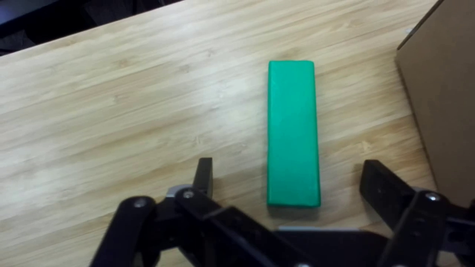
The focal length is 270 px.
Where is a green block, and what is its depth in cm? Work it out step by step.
Position in the image: (293, 133)
Edge pixels: (293, 60), (293, 206)
Apparent size = 206 - 60 = 146 px
Actual size ≈ 8.9 cm
Depth = focal length × actual size / apparent size = 270 × 8.9 / 146 = 16.5 cm
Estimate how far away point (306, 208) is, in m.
0.17
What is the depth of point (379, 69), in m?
0.19
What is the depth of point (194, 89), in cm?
18.9
